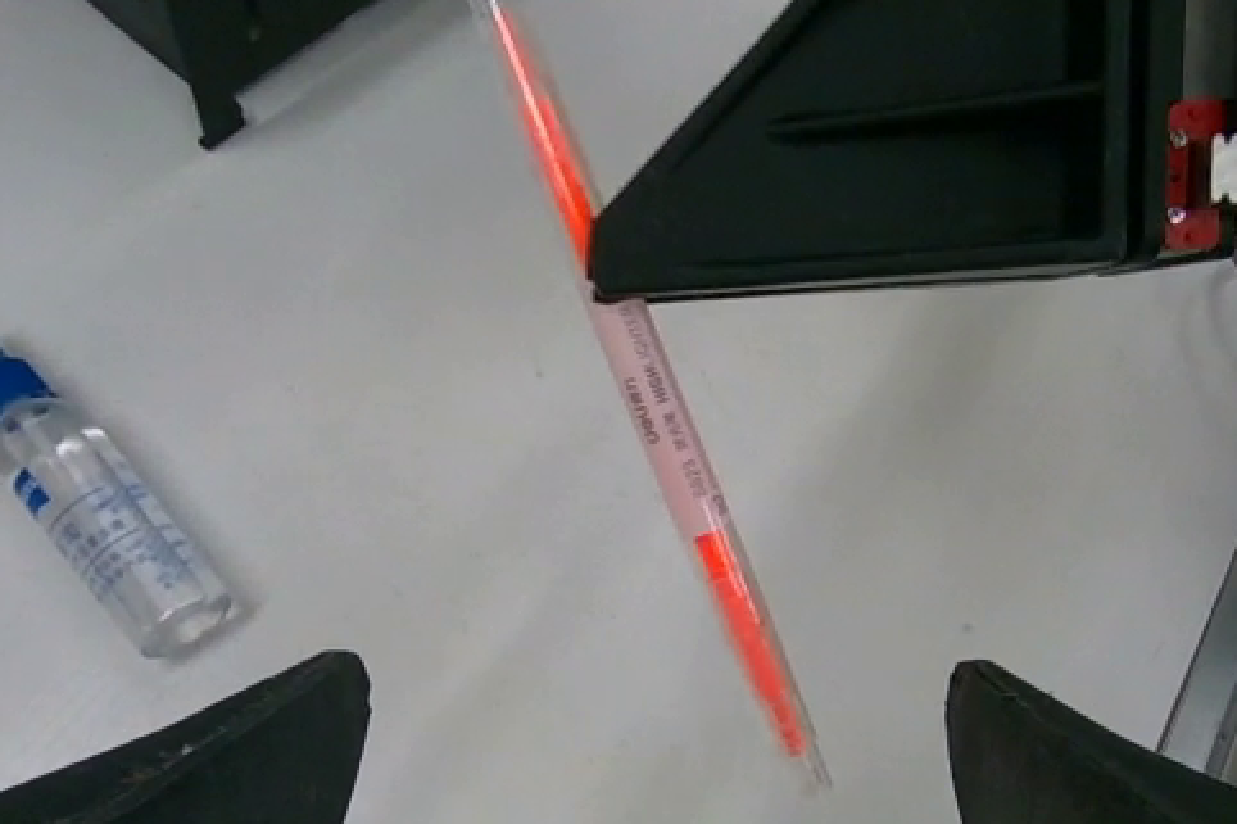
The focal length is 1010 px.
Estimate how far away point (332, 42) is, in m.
0.415
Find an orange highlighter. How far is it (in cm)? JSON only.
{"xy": [627, 329], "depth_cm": 16.7}
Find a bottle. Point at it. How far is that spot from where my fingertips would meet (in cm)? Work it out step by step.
Where the fingertips would meet: at (651, 675), depth ≈ 14.9 cm
Bottle: at (114, 532), depth ≈ 30.5 cm
Ahead = object depth - fingertip depth = 30.5 - 14.9 = 15.6 cm
Right of the fingertips ≈ -17.0 cm
Down from the fingertips ≈ -2.6 cm
Straight-line distance = √(ahead² + right² + down²) = √(15.6² + (-17.0)² + (-2.6)²) = 23.2 cm
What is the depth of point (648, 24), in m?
0.460
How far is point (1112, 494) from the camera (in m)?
0.440
